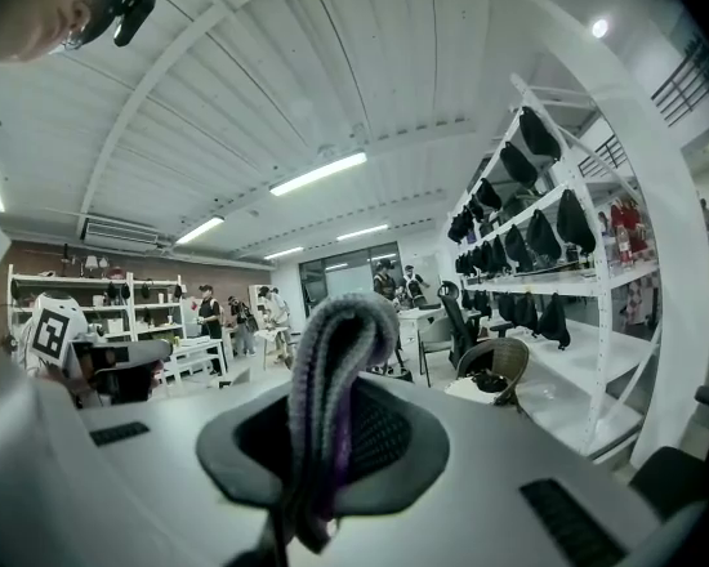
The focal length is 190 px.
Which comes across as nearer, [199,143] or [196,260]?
[199,143]

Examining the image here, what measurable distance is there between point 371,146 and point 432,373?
290.1 cm

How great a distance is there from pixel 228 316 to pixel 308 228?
10.343ft

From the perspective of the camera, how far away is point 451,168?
9.227 ft

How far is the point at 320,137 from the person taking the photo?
5.921ft

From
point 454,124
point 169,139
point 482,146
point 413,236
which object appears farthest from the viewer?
point 413,236

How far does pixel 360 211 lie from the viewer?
13.359 ft

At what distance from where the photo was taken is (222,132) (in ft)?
4.37

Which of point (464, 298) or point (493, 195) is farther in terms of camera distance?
point (464, 298)

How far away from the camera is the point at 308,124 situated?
1592 mm

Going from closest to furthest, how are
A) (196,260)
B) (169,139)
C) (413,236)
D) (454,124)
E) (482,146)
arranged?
(169,139) < (454,124) < (482,146) < (196,260) < (413,236)

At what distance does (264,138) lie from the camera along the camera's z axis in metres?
1.61

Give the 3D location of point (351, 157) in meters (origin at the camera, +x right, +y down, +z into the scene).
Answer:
(-0.007, -1.289, 1.783)

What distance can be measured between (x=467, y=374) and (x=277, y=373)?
2811 mm

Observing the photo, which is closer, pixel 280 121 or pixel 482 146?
pixel 280 121

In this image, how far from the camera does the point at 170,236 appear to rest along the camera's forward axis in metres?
2.93

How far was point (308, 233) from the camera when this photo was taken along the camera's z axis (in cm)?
439.3

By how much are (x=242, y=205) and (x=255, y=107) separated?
5.226 ft

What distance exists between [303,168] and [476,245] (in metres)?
2.25

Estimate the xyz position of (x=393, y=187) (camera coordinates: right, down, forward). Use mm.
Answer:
(738, -1723, 3285)

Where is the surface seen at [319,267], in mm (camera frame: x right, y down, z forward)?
(-961, -441, 5192)

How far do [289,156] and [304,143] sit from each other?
0.27 meters

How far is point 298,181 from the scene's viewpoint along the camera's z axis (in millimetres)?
1992
